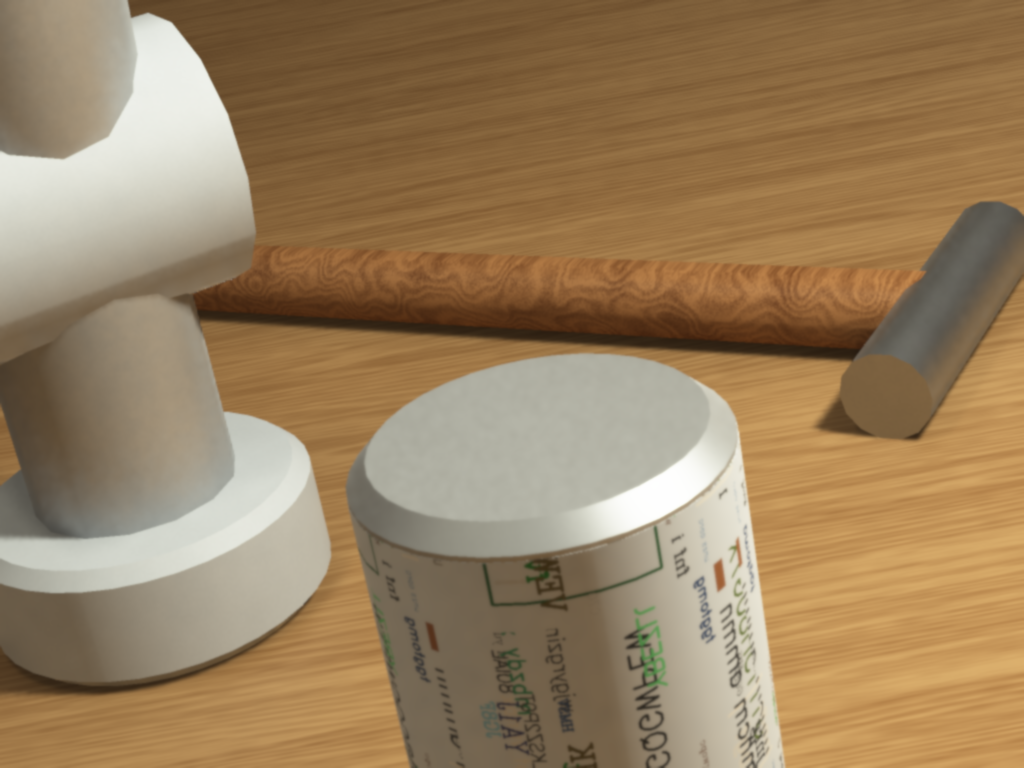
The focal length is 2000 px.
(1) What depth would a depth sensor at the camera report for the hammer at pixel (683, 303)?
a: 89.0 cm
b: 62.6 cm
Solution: b
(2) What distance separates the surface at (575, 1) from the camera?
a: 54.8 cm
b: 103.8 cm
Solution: b
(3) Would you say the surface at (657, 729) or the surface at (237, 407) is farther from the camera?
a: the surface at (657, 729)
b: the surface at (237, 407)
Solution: b
